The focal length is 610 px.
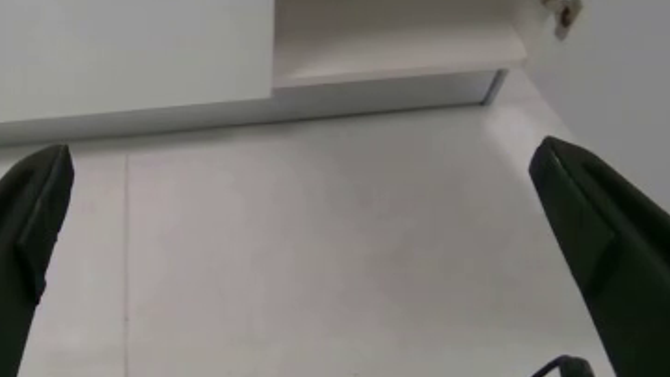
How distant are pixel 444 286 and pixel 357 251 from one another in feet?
0.399

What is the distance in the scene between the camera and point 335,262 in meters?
0.818

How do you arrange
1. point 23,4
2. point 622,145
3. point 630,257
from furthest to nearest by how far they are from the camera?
point 622,145, point 23,4, point 630,257

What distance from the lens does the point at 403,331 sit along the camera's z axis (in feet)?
2.524

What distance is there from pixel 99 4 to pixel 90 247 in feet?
1.048

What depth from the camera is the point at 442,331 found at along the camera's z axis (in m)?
0.776

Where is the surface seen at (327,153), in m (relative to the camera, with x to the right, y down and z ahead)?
(-0.014, -0.053, 0.934)

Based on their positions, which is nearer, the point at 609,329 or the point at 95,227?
the point at 609,329

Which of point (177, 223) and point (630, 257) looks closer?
point (630, 257)

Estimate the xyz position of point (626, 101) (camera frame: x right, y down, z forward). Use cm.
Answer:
(34.0, -10.3, 76.3)

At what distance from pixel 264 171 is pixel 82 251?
11.07 inches

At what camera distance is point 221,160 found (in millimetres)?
902

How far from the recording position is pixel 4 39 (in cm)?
66.3

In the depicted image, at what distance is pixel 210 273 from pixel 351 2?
47.1cm

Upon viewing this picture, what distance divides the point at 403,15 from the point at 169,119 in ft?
1.269

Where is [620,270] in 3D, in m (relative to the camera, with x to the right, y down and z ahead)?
(0.047, 0.014, 0.106)

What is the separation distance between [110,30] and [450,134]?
0.538 metres

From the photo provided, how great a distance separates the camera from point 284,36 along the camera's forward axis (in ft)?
2.925

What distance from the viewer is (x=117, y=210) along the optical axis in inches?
32.54

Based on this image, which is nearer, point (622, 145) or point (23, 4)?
point (23, 4)

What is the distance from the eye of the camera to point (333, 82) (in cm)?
86.6

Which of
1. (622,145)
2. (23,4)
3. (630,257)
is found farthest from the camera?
(622,145)

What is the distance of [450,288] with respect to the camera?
0.815 meters
